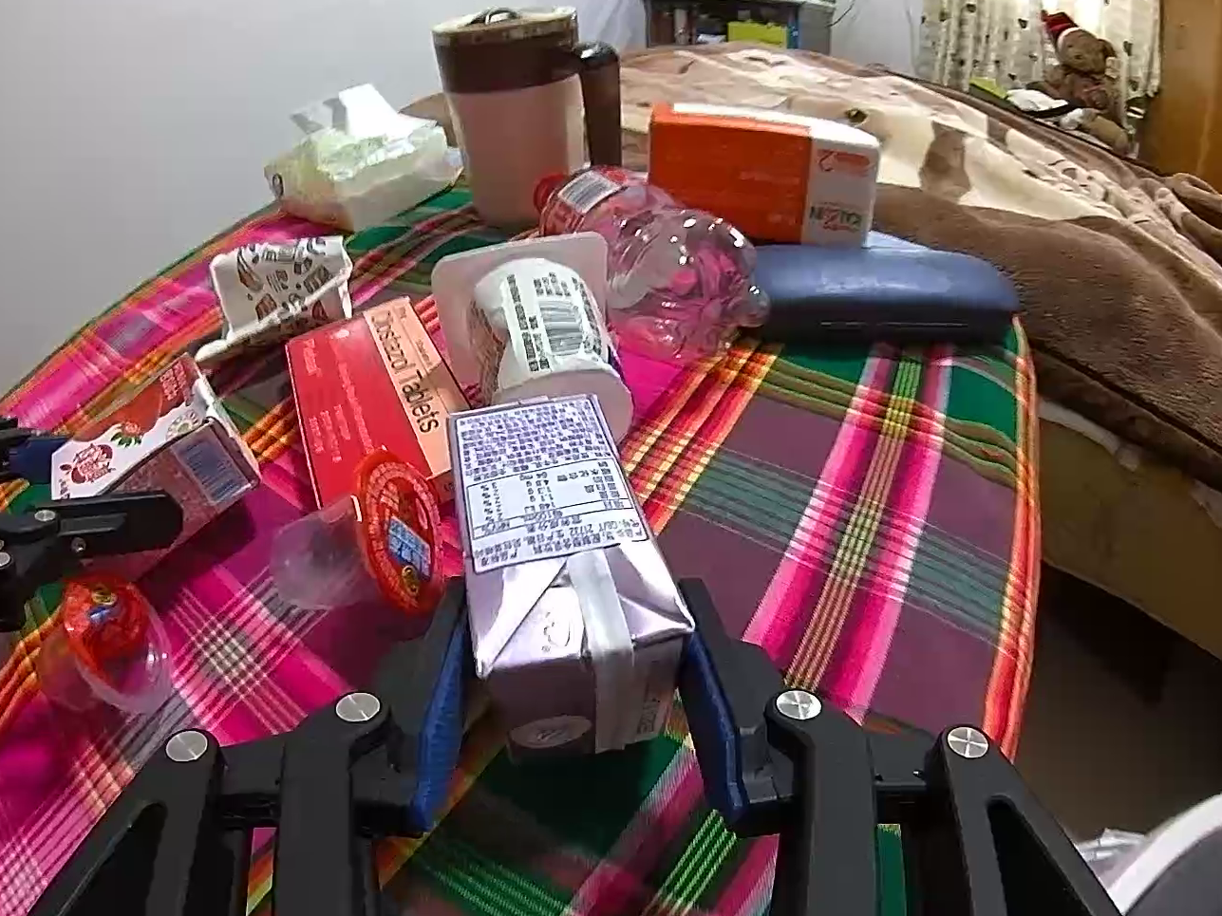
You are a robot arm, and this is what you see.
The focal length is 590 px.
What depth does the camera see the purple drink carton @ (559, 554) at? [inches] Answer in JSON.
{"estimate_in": 4.0}

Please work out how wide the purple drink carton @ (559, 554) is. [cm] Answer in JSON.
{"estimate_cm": 3.4}

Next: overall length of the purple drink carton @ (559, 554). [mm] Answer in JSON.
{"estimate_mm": 78}

